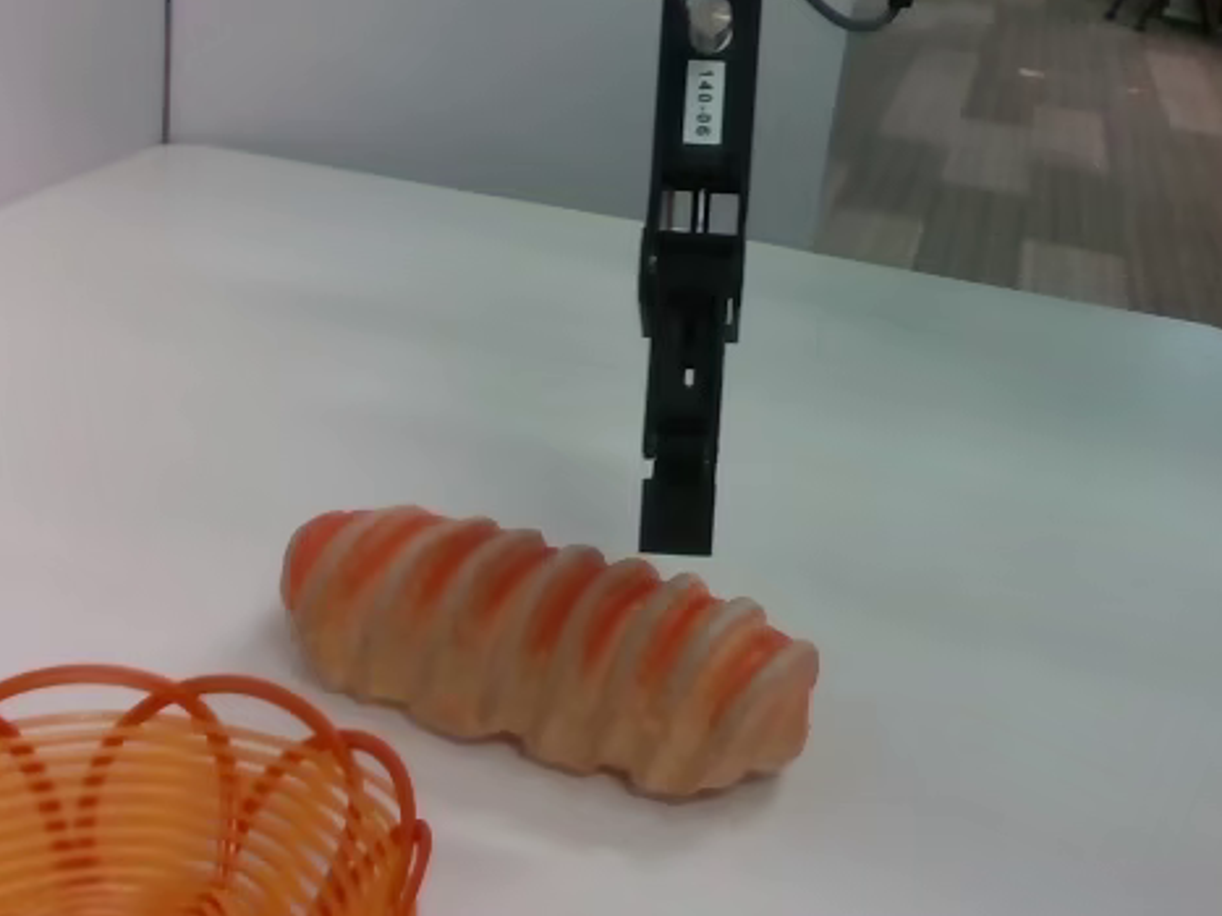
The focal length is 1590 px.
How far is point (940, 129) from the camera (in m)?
3.781
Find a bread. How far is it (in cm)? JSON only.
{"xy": [488, 629], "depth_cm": 39.1}
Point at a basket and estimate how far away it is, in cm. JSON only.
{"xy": [150, 820], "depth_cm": 32.0}
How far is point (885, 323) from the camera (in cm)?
73.3
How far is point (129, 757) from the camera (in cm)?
32.2
